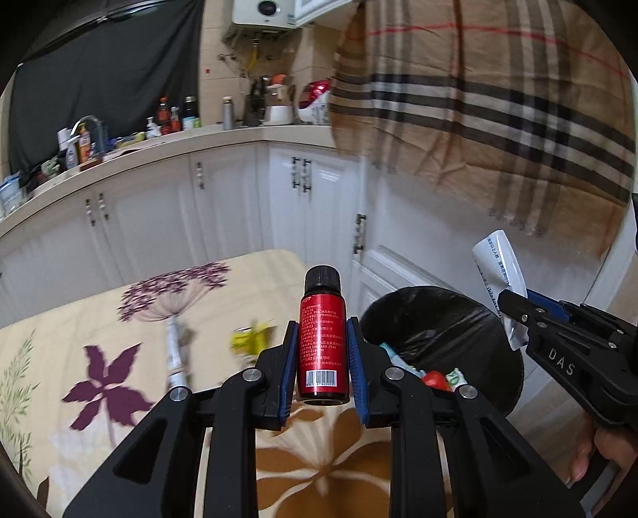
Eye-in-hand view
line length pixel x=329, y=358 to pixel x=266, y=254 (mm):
273
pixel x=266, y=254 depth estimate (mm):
351
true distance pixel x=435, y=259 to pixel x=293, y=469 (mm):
479
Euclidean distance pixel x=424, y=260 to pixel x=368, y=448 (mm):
451
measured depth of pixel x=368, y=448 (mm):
138
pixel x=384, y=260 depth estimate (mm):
628
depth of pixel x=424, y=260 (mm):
518
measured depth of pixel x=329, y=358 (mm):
97
